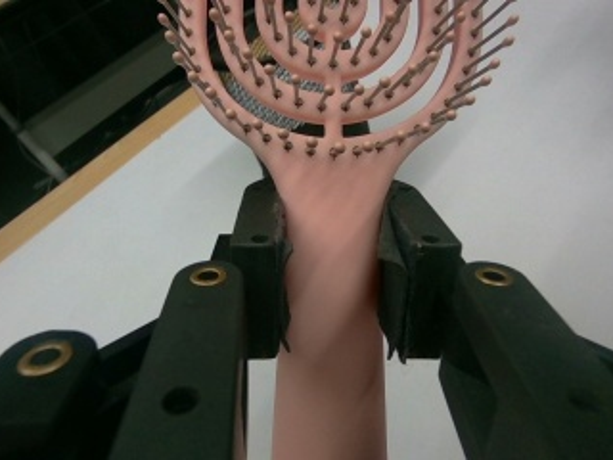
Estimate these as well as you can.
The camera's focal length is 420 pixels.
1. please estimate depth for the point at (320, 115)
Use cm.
8.8cm
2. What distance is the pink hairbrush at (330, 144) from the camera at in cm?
9.0cm
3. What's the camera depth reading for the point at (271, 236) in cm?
8.0cm
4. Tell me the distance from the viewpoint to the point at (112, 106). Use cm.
159.3cm
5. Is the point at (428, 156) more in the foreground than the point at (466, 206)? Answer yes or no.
no
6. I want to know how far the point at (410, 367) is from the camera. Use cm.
18.4cm
